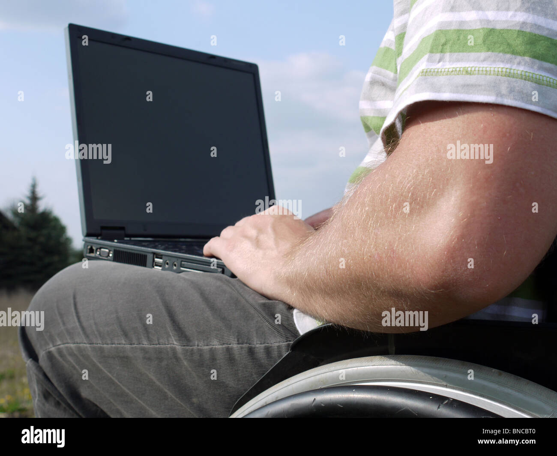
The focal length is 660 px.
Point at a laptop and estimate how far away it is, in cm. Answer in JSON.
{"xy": [163, 148], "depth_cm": 75.7}
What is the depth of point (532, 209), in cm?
33.9
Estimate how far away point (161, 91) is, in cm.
78.0
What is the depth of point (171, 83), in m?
0.792
